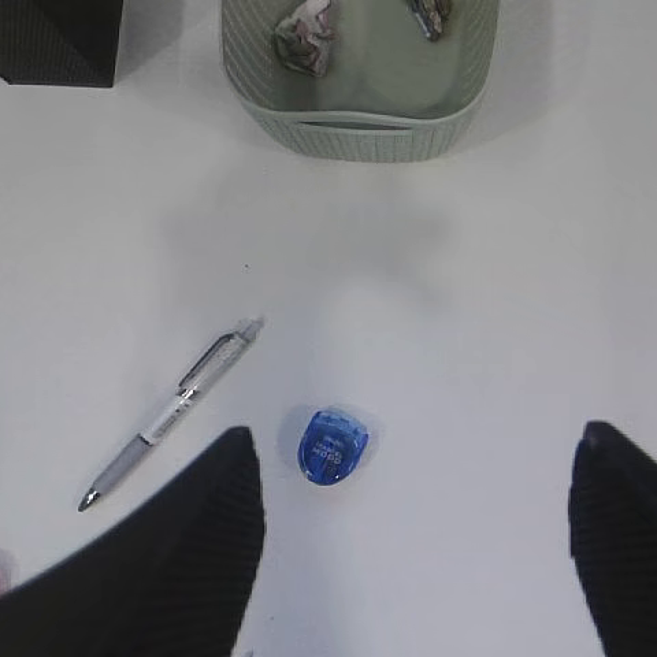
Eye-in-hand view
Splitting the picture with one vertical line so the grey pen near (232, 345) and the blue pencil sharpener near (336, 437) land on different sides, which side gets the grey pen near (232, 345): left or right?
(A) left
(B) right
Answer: A
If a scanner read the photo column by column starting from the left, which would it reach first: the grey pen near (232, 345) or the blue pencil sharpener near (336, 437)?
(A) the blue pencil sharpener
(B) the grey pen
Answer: B
